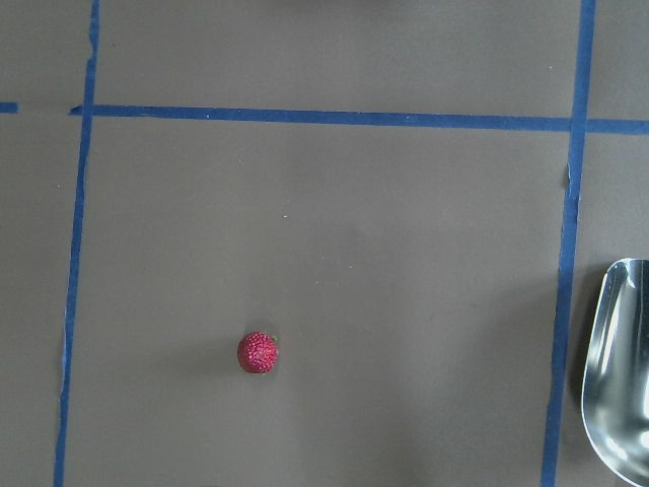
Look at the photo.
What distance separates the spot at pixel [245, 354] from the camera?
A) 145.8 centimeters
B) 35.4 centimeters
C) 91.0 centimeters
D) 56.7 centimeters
B)
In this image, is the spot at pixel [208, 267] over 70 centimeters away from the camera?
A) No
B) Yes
A)
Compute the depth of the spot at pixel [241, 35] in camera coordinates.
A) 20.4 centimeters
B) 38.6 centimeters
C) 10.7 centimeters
B)
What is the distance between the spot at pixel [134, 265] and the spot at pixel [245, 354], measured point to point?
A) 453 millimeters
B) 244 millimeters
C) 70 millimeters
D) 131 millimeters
D)
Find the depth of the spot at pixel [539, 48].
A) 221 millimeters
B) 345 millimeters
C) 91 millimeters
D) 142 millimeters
B)
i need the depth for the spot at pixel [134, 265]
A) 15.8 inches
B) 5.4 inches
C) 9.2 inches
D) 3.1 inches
A)
